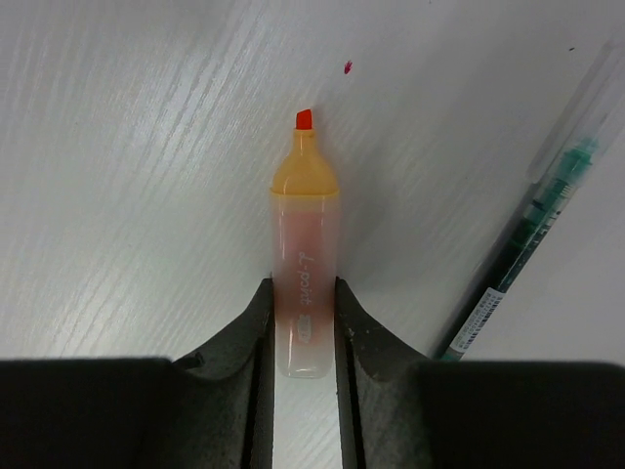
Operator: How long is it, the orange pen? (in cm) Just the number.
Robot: 9.9
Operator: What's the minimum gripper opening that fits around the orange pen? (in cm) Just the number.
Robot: 2.2
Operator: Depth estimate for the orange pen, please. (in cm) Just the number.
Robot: 12.2
